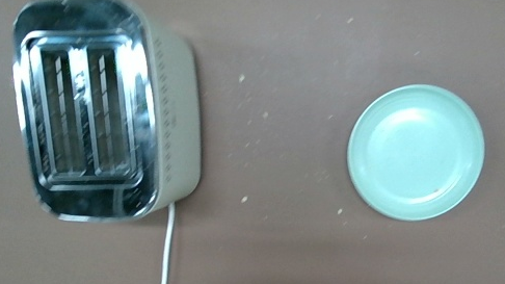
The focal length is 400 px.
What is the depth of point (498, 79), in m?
0.590
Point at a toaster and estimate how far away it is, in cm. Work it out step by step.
Pixel: (104, 77)
Endpoints: (17, 107), (196, 90)
Apparent size = sqrt((196 - 17)^2 + (107 - 90)^2) = 180 px
Real size: about 21.7 cm
Depth = focal length * real size / apparent size = 400 * 21.7 / 180 = 48.2 cm
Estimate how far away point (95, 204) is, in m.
0.458
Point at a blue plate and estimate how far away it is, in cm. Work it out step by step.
Pixel: (416, 145)
Endpoints: (348, 152), (483, 152)
Apparent size = 483 - 348 = 135 px
Real size: about 19.8 cm
Depth = focal length * real size / apparent size = 400 * 19.8 / 135 = 58.7 cm
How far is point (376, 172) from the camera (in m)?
0.613
